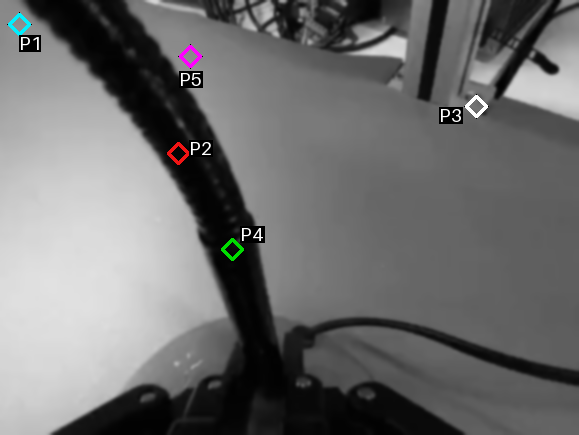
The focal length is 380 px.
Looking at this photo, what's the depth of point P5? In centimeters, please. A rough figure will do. Point P5 sits about 39 cm away.
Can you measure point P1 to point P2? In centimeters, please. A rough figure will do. It's about 61 cm.
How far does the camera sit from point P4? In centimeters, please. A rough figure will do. About 8 cm.
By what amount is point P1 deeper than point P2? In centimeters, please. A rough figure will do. 44 cm behind.
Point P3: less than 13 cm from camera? no
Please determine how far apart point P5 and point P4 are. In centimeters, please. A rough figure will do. Approximately 37 cm.
